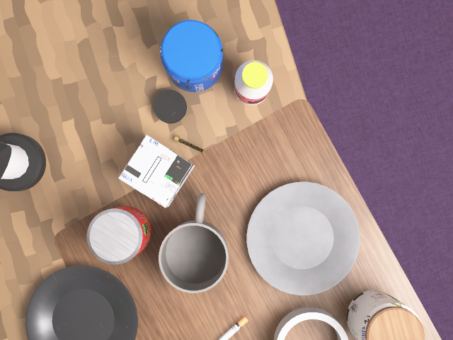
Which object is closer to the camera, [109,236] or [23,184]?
[109,236]

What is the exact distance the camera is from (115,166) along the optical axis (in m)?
1.11

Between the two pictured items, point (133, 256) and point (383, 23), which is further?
point (383, 23)

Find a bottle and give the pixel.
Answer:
(253,82)

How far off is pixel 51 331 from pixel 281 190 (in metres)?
0.35

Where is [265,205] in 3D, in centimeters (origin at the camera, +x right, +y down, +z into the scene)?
(5.1, 4.7, 109.0)

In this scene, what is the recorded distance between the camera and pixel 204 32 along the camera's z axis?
986 millimetres

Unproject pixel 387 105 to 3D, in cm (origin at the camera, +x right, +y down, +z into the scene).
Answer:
(36.8, -14.8, 191.2)

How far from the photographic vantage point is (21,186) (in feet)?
3.52

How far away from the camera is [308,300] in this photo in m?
1.10

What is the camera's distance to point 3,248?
3.623ft

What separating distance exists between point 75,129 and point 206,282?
0.27 m

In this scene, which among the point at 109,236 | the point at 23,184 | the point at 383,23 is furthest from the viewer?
the point at 383,23

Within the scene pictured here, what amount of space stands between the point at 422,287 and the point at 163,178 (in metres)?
1.05

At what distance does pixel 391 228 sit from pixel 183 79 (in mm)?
1029

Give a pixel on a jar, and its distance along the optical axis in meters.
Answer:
(192, 55), 0.985 meters

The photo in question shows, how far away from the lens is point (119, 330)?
109.3 cm

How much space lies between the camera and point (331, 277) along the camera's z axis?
108.9cm

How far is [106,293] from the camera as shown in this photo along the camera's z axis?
1095 millimetres
